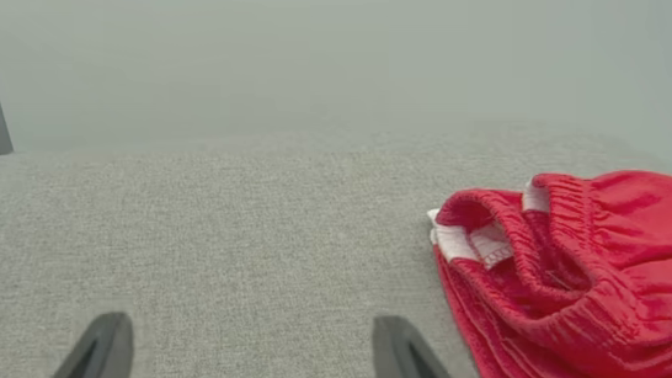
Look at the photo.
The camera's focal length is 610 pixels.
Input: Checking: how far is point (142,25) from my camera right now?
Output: approx. 25.0 inches
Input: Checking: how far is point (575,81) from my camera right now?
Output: approx. 32.0 inches
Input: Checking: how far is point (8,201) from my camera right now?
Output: approx. 12.1 inches
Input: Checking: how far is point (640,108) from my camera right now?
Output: approx. 33.8 inches
